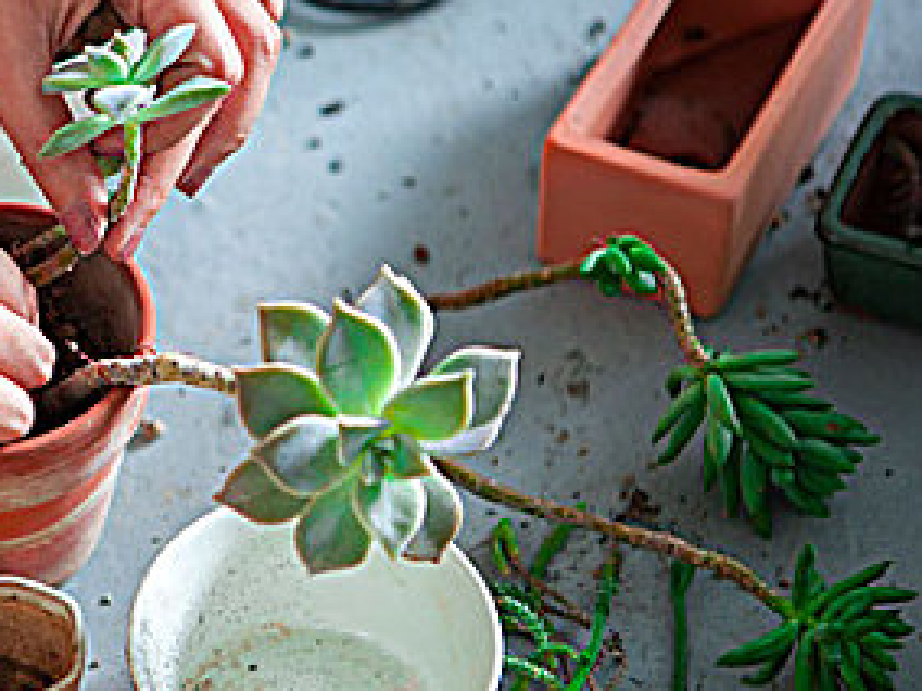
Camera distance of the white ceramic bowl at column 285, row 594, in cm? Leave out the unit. 88.0
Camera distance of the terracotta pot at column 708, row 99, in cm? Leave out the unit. 101.1
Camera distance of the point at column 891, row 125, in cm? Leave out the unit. 95.0
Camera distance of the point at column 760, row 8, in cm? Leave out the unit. 101.3
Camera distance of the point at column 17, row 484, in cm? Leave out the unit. 83.4
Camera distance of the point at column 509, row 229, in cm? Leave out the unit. 101.2
